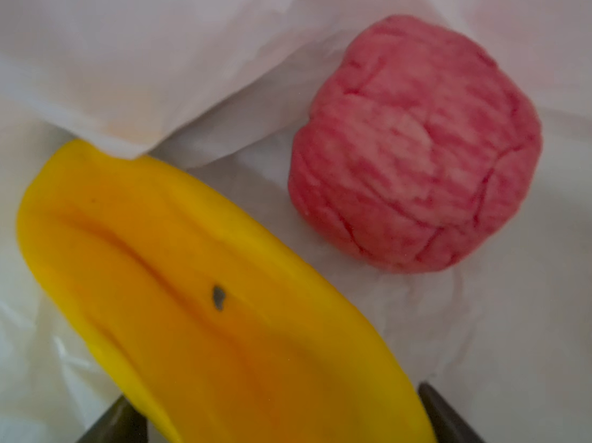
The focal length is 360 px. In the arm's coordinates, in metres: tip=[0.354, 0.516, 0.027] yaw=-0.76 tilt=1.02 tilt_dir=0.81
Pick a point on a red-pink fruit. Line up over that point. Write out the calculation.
Red-pink fruit: at (415, 142)
Spot straight below the gripper: (281, 401)
Offset right in the image ≈ 0.034 m
Offset up in the image ≈ 0.051 m
Image right, in the arm's axes = (cos(yaw), sin(yaw)) = (cos(-0.76), sin(-0.76)) = (0.725, -0.689)
Image up, in the arm's axes = (-sin(yaw), cos(yaw)) = (0.689, 0.725)
Move = offset right * image right + offset up * image up = 0.034 * (0.725, -0.689) + 0.051 * (0.689, 0.725) = (0.060, 0.014) m
New position = tip + move = (0.354, 0.516) + (0.060, 0.014) = (0.414, 0.530) m
Distance to move = sqrt(0.060^2 + 0.014^2) = 0.062 m
Lined up already (within 0.02 m)? 0.062 >= 0.02, so no
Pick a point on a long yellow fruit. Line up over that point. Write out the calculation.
Long yellow fruit: at (219, 305)
Spot straight below the gripper: (281, 401)
Offset right in the image ≈ -0.014 m
Offset up in the image ≈ 0.017 m
Image right, in the arm's axes = (cos(yaw), sin(yaw)) = (cos(-0.76), sin(-0.76)) = (0.725, -0.689)
Image up, in the arm's axes = (-sin(yaw), cos(yaw)) = (0.689, 0.725)
Move = offset right * image right + offset up * image up = -0.014 * (0.725, -0.689) + 0.017 * (0.689, 0.725) = (0.002, 0.022) m
New position = tip + move = (0.354, 0.516) + (0.002, 0.022) = (0.356, 0.538) m
Distance to move = sqrt(0.002^2 + 0.022^2) = 0.022 m
Lined up already (within 0.02 m)? 0.022 >= 0.02, so no
